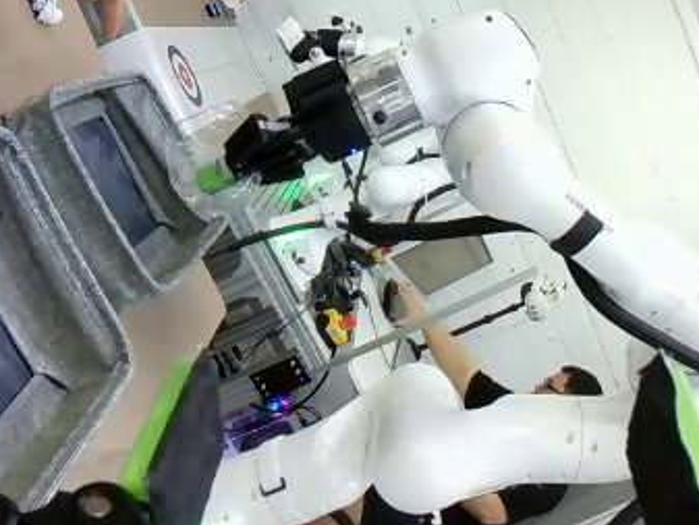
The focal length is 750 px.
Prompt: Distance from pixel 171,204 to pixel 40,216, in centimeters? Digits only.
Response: 36.7

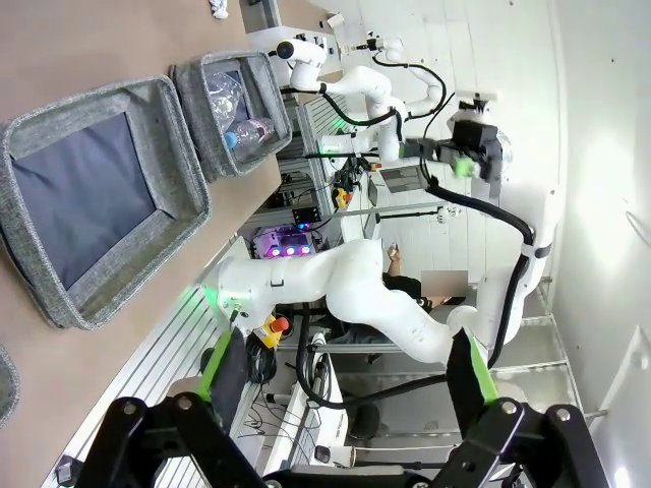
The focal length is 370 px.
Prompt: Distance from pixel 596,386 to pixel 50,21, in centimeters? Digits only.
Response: 346.8

